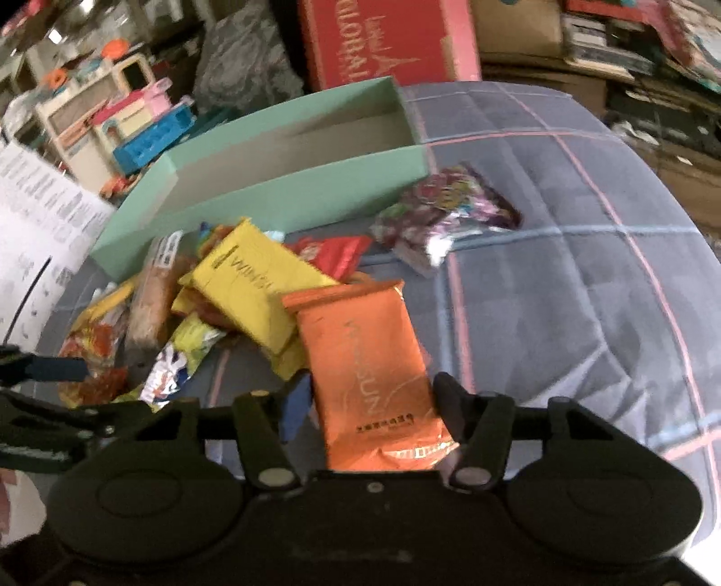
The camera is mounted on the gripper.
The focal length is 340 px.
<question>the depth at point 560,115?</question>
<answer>About 354 mm.</answer>
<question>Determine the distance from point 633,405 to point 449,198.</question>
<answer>About 183 mm.</answer>
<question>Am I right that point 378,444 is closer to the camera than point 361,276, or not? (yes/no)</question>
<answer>Yes.</answer>
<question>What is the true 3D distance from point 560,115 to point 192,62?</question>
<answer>About 1355 mm.</answer>
